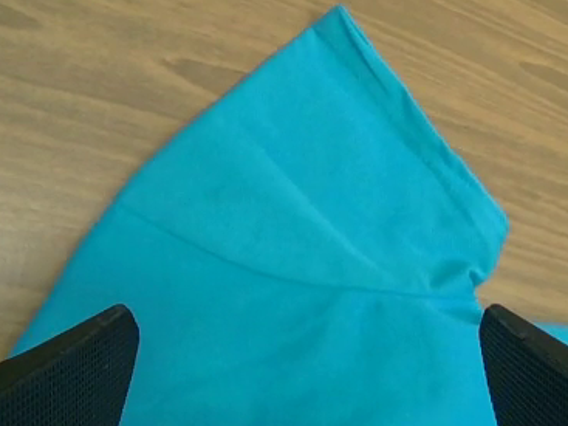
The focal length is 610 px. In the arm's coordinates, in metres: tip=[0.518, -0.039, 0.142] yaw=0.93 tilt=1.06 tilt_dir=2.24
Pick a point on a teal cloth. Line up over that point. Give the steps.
Teal cloth: pixel (297, 254)
Where the gripper would land: (199, 320)
Gap right in the image ≈ 0.044 m
Gap up in the image ≈ 0.029 m
Image right, in the arm's axes = (cos(yaw), sin(yaw)) = (cos(0.93), sin(0.93)) = (0.598, 0.802)
Image up, in the arm's axes = (-sin(yaw), cos(yaw)) = (-0.802, 0.598)
Move = gap right × image right + gap up × image up = 0.044 × (0.598, 0.802) + 0.029 × (-0.802, 0.598) = (0.003, 0.053) m
Target = tip + move = (0.518, -0.039) + (0.003, 0.053) = (0.521, 0.014) m
Length of the move = √(0.003² + 0.053²) = 0.053 m
Lined up already (within 0.02 m)? 0.053 ≥ 0.02, so no
